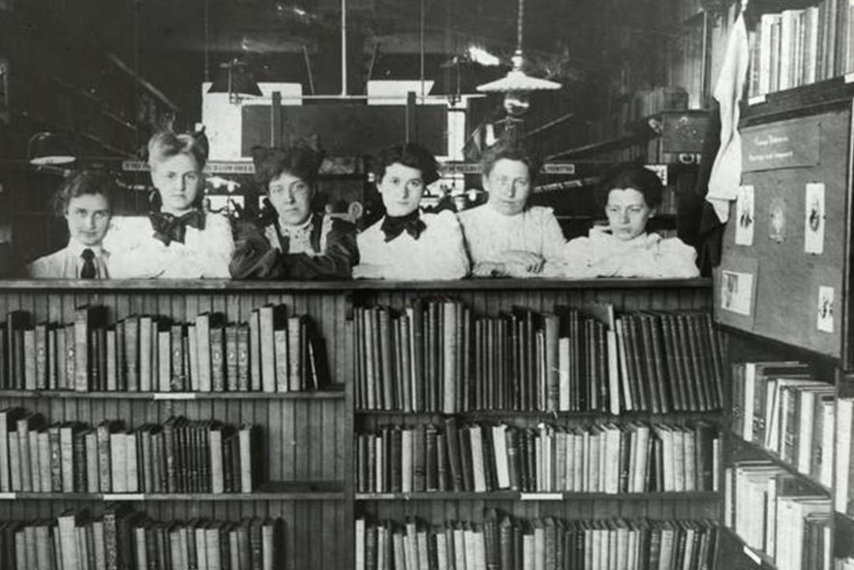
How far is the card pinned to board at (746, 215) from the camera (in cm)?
346.5
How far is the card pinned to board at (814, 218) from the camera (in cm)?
289.1
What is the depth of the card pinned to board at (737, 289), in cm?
350.6
